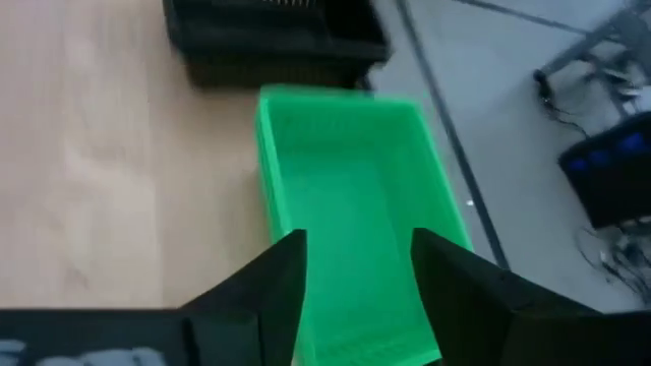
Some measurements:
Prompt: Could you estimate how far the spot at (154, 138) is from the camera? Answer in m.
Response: Roughly 0.220 m

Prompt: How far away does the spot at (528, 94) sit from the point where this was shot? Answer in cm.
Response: Roughly 199.7 cm

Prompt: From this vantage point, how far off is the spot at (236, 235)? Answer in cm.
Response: Roughly 21.6 cm

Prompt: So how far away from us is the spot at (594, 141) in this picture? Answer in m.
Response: Roughly 1.699 m

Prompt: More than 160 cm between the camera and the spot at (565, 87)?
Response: Yes

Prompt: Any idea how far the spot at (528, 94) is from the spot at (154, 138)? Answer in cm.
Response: Roughly 229.2 cm

